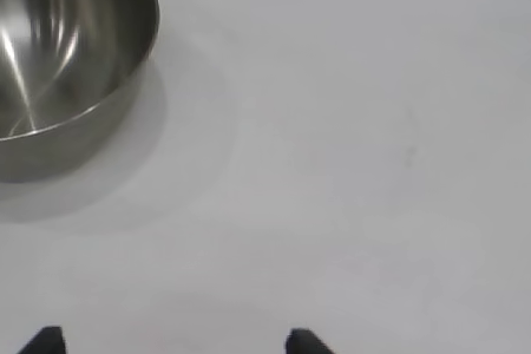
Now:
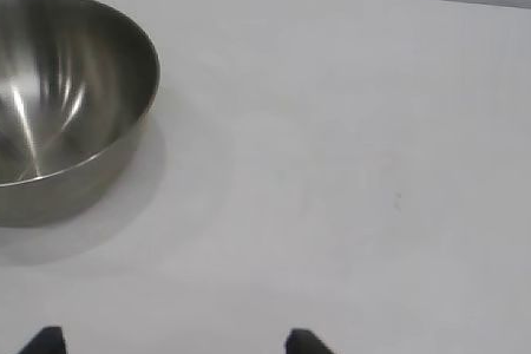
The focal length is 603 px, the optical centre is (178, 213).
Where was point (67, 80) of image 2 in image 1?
[61, 23]
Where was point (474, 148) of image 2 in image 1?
[491, 96]
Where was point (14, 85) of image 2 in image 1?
[4, 28]
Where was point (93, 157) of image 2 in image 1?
[91, 109]
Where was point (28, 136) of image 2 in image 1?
[20, 83]
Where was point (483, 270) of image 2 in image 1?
[496, 226]
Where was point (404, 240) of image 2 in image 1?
[415, 194]
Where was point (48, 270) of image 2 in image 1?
[45, 228]
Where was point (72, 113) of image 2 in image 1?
[67, 58]
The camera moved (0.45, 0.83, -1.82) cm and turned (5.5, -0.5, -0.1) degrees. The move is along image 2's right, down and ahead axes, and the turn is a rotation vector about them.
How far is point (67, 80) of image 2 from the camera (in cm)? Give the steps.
In image 1: (61, 23)
Lens distortion: small
With the camera's turn undone = (61, 23) rotated by (-5.5, 0.5, 0.1) degrees = (70, 85)
Parallax in y = 85 - 80 = 5 px, too small to triangulate
Estimated depth ≈ 50.3 cm
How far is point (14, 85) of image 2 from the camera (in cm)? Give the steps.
In image 1: (4, 28)
Lens distortion: small
With the camera's turn undone = (4, 28) rotated by (-5.5, 0.5, 0.1) degrees = (14, 90)
Parallax in y = 90 - 85 = 5 px, too small to triangulate
Estimated depth ≈ 50.2 cm
